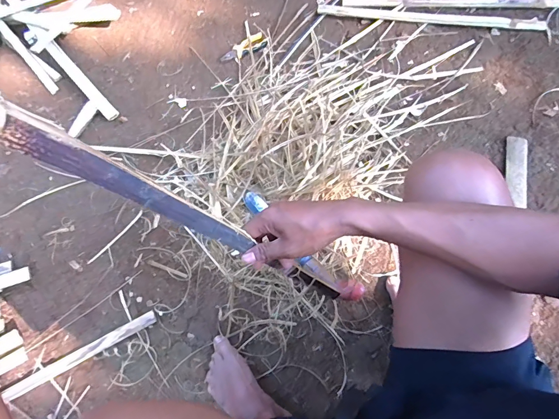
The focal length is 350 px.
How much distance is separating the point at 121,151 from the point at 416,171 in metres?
0.732

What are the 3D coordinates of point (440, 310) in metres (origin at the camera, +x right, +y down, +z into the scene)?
(0.190, 0.119, 0.417)

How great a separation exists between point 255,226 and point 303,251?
64mm

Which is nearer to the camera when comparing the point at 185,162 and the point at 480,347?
the point at 480,347

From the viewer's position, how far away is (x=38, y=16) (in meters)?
1.086

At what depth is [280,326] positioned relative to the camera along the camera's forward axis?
0.728 meters

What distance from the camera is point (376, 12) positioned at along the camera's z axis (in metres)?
1.051

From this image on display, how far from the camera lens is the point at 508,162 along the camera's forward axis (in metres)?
0.826

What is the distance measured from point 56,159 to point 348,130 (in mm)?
731

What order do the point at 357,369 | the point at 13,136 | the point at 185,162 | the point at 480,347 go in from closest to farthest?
the point at 13,136 < the point at 480,347 < the point at 357,369 < the point at 185,162

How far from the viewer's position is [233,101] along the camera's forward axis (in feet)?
3.050

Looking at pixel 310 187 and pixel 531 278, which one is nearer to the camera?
pixel 531 278

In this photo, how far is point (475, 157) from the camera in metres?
0.403

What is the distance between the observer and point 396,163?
855mm

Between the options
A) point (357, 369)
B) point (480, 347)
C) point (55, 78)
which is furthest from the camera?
point (55, 78)

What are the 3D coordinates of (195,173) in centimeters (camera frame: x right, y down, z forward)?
(-20.6, -8.7, 86.5)

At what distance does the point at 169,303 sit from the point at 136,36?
84.6cm

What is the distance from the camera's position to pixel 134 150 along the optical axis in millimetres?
890

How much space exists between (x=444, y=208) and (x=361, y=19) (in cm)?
90.7

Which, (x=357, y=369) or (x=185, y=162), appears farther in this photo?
(x=185, y=162)

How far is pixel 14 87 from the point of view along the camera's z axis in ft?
3.402

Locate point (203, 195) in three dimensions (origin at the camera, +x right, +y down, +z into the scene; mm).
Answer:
(-181, -34, 840)

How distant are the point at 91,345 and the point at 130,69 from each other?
2.487 feet
